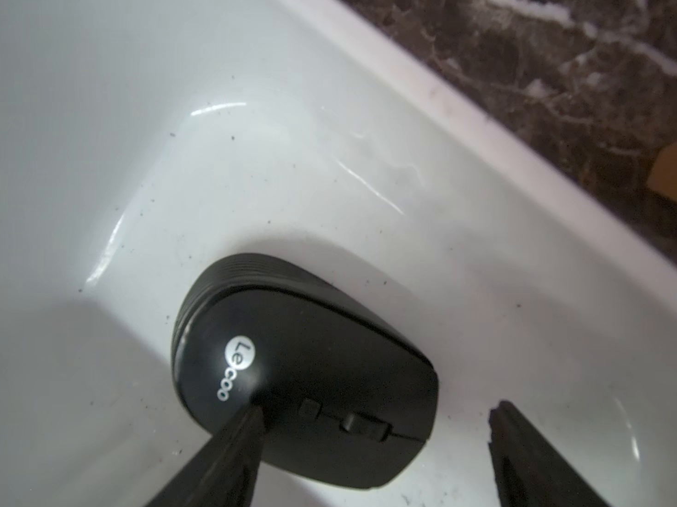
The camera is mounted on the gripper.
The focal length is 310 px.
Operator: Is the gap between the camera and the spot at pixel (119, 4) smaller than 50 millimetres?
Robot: nope
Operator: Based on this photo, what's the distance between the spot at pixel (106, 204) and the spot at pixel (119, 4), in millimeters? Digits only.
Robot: 70
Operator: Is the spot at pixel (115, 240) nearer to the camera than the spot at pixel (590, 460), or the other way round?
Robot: spot at pixel (590, 460)
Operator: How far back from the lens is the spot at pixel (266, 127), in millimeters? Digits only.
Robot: 124
